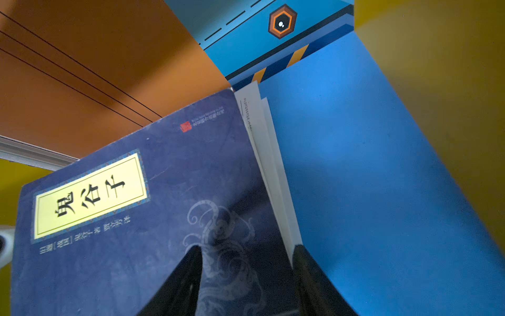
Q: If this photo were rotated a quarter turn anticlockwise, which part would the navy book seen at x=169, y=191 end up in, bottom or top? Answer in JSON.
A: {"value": "bottom"}
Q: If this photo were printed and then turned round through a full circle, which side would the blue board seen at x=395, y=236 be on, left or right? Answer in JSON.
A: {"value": "right"}
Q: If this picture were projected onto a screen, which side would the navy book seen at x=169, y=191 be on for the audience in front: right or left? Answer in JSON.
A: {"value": "left"}
